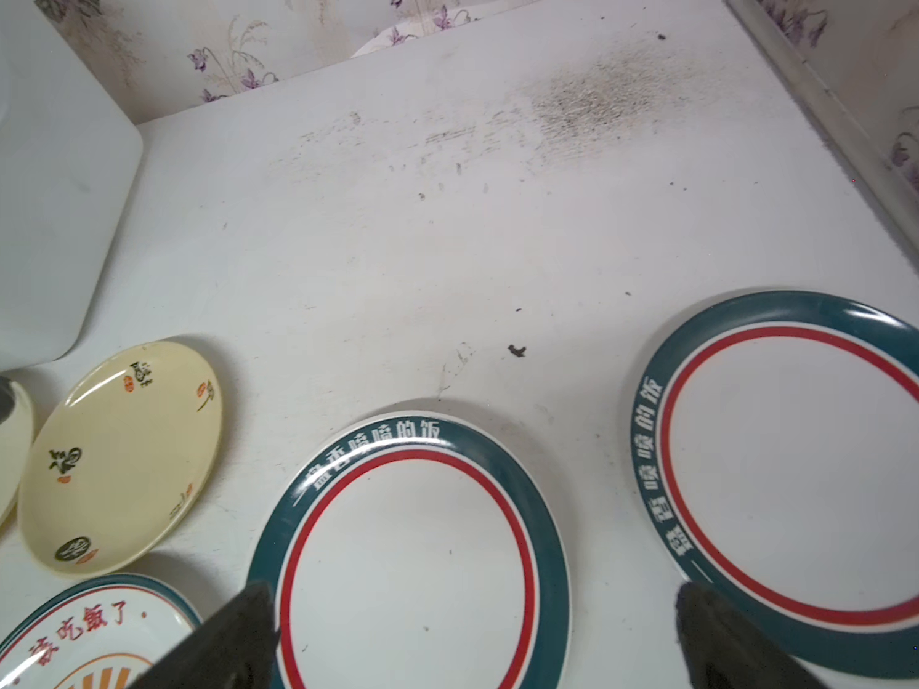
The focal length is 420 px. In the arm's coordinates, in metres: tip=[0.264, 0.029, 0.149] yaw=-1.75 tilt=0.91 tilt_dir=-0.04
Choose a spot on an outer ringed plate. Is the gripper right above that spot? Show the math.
Outer ringed plate: pixel (821, 473)
Where the gripper would land: (513, 582)
Gap right in the image ≈ 0.161 m
Gap up in the image ≈ 0.046 m
Image right, in the arm's axes = (cos(yaw), sin(yaw)) = (cos(-1.75), sin(-1.75)) = (-0.178, -0.984)
Image up, in the arm's axes = (-sin(yaw), cos(yaw)) = (0.984, -0.178)
Move = gap right × image right + gap up × image up = 0.161 × (-0.178, -0.984) + 0.046 × (0.984, -0.178) = (0.017, -0.167) m
New position = tip + move = (0.264, 0.029) + (0.017, -0.167) = (0.281, -0.138) m
Length of the move = √(0.017² + (-0.167)²) = 0.168 m
Lined up (within 0.02 m)? 0.168 ≥ 0.02, so no
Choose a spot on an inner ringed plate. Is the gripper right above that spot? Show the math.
Inner ringed plate: pixel (411, 574)
Where the gripper would land: (513, 582)
Gap right in the image ≈ -0.056 m
Gap up in the image ≈ 0.003 m
Image right, in the arm's axes = (cos(yaw), sin(yaw)) = (cos(-1.75), sin(-1.75)) = (-0.178, -0.984)
Image up, in the arm's axes = (-sin(yaw), cos(yaw)) = (0.984, -0.178)
Move = gap right × image right + gap up × image up = -0.056 × (-0.178, -0.984) + 0.003 × (0.984, -0.178) = (0.013, 0.055) m
New position = tip + move = (0.264, 0.029) + (0.013, 0.055) = (0.277, 0.084) m
Length of the move = √(0.013² + 0.055²) = 0.057 m
Lined up (within 0.02 m)? 0.057 ≥ 0.02, so no
